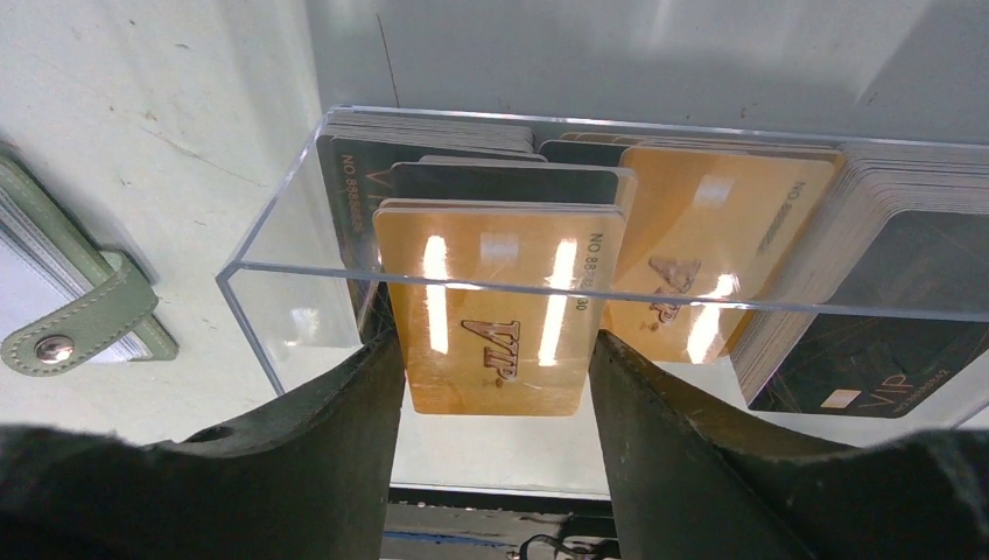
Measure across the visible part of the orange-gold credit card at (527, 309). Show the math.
True span: about 5.2 cm
Edges: (394, 308), (601, 310)
Span in the image = sqrt((601 - 394)^2 + (310 - 308)^2) = 207 px
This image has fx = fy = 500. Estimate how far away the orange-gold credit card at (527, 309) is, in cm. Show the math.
Distance = focal length * true span / span in the image = 500 * 5.2 / 207 = 12.6 cm
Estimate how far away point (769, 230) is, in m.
0.139
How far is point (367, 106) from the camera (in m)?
0.133
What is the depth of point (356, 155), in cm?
12.5
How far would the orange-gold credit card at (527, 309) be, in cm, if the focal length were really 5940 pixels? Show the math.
Distance = focal length * true span / span in the image = 5940 * 5.2 / 207 = 149.2 cm
